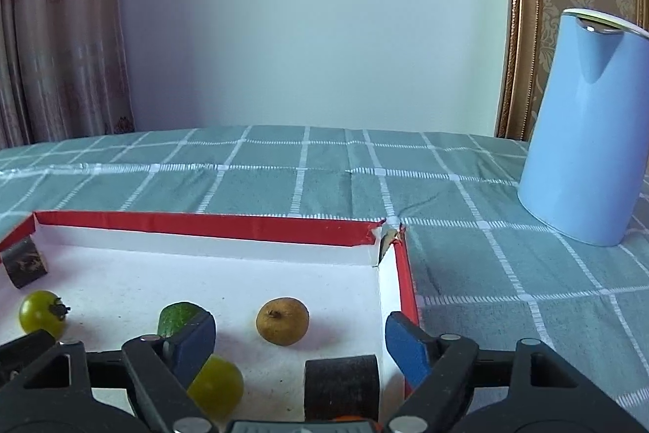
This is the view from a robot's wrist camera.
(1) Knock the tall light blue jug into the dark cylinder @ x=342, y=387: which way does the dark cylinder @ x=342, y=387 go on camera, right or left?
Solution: left
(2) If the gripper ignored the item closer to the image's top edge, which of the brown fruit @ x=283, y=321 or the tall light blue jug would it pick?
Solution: the brown fruit
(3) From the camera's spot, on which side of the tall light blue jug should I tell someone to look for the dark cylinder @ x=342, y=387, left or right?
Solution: left
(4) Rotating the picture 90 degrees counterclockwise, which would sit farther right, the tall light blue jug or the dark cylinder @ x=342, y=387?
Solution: the dark cylinder
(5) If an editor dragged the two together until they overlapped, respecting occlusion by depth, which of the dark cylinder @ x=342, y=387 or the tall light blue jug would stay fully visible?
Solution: the dark cylinder
